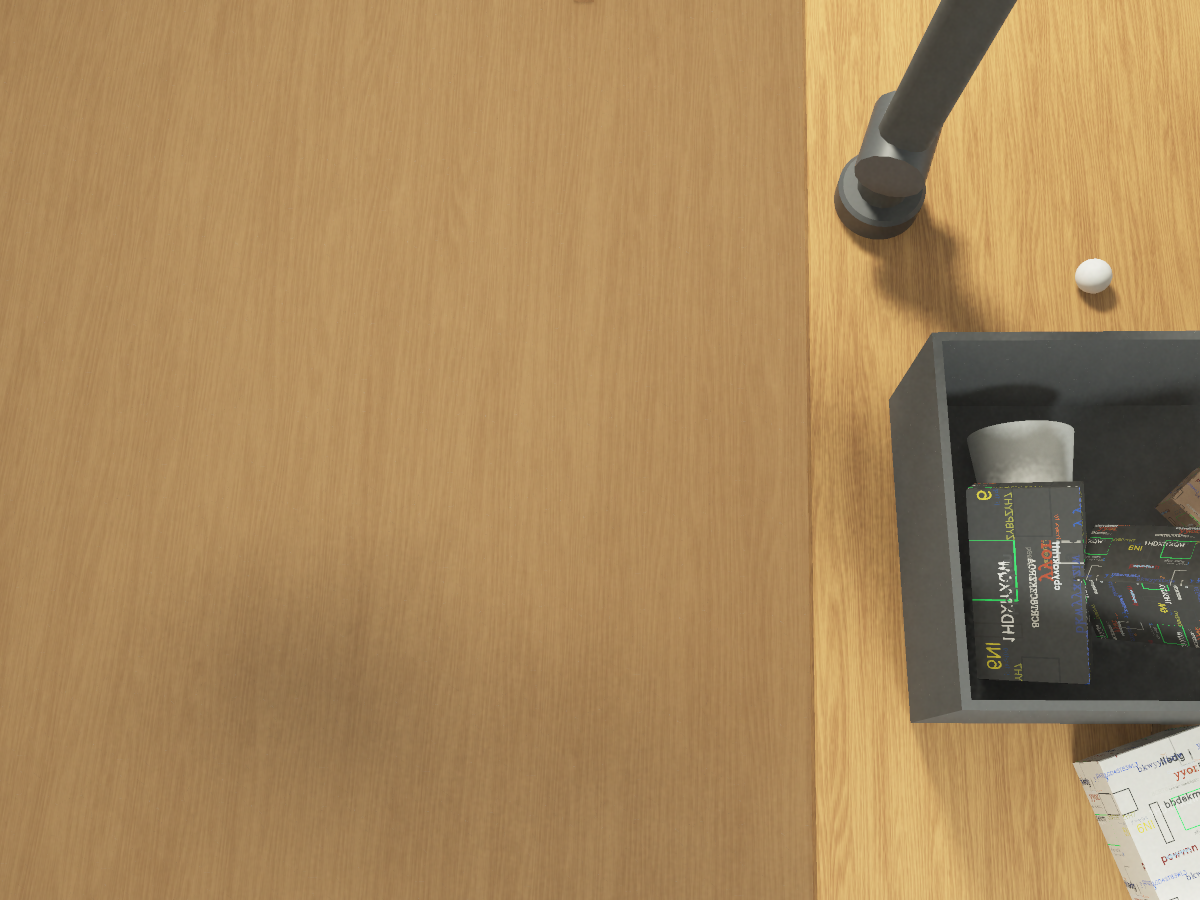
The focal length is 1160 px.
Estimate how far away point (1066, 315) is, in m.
1.122
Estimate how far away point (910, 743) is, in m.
1.014
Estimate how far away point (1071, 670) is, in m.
0.944
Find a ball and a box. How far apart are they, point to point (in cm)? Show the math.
Ball: pixel (1093, 276), depth ≈ 110.0 cm
Box: pixel (1029, 582), depth ≈ 95.2 cm
Difference in the image plane ≈ 29.7 cm
Depth difference = 110.0 - 95.2 = 14.8 cm
Total distance = √(difference in the image plane² + depth difference²) = √(29.7² + 14.8²) = 33.2 cm
